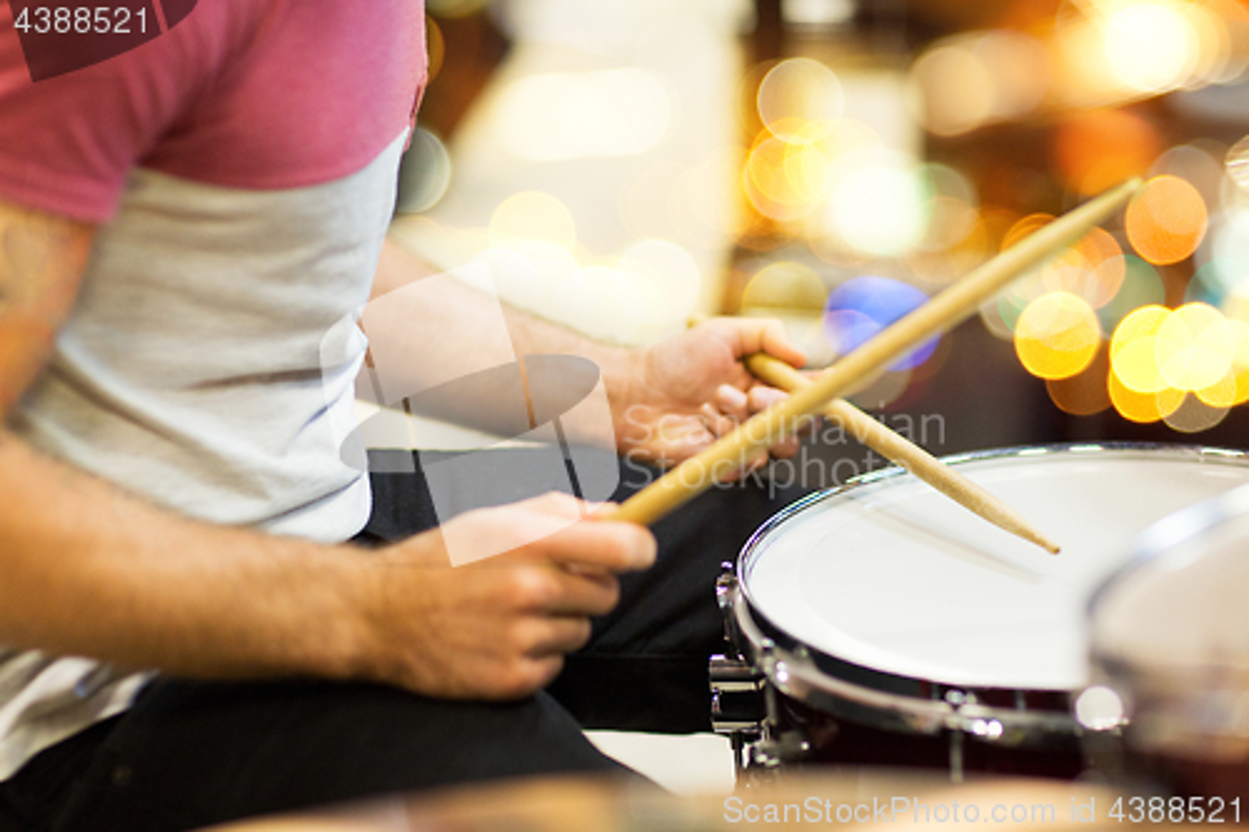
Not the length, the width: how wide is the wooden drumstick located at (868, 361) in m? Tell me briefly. I'd say 0.013 metres.
